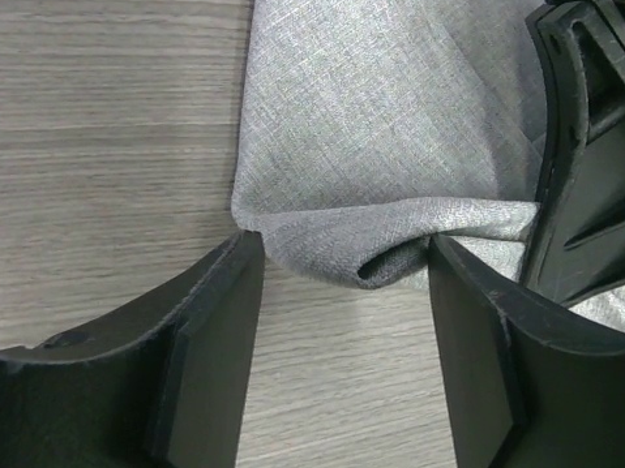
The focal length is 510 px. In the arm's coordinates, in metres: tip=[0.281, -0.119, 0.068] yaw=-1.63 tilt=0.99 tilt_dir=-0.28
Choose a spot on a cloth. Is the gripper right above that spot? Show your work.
Cloth: at (394, 108)
Going straight down, the gripper lands at: (331, 247)
Gap right in the picture: about 0.039 m
Gap up in the picture: about 0.055 m
Picture right, in the arm's axes = (cos(yaw), sin(yaw)) = (cos(-1.63), sin(-1.63)) = (-0.059, -0.998)
Picture up, in the arm's axes = (-sin(yaw), cos(yaw)) = (0.998, -0.059)
Move = gap right * picture right + gap up * picture up = 0.039 * (-0.059, -0.998) + 0.055 * (0.998, -0.059) = (0.053, -0.042) m
Goal = tip + move = (0.281, -0.119) + (0.053, -0.042) = (0.334, -0.161) m
Distance to move = sqrt(0.053^2 + (-0.042)^2) = 0.068 m
Lined up (within 0.02 m)? 0.068 >= 0.02, so no
